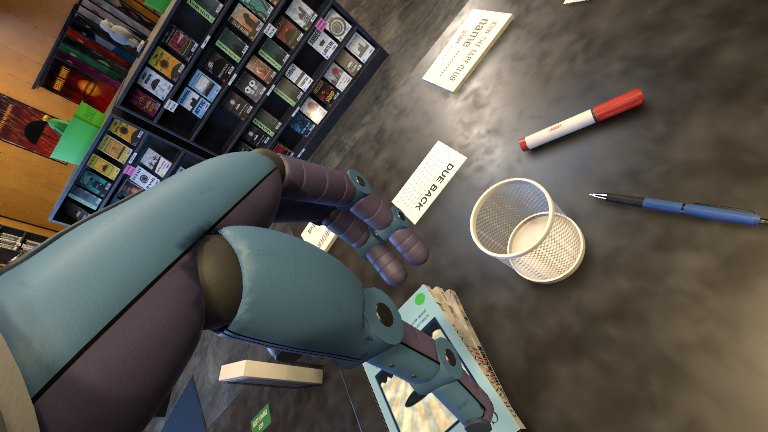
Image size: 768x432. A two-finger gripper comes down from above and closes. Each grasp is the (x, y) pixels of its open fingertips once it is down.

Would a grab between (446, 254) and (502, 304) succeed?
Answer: No

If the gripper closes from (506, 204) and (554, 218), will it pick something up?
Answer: No

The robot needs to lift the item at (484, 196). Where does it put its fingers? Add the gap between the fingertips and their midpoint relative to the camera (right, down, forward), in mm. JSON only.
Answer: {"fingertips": [[490, 259], [553, 194]], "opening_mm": 90, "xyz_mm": [139, 12, 368]}

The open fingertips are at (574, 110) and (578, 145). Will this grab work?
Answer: Yes

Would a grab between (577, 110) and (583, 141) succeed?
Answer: Yes

